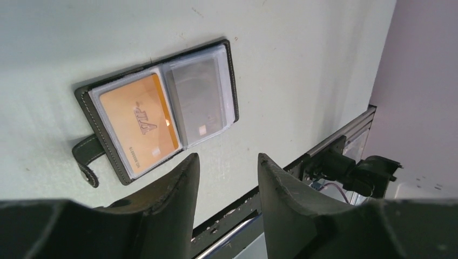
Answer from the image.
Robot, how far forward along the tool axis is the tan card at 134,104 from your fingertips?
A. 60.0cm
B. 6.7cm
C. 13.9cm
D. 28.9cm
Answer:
B
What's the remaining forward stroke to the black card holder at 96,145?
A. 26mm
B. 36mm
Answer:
B
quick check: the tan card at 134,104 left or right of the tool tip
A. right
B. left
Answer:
B
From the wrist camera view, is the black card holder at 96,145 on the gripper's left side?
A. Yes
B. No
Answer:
A
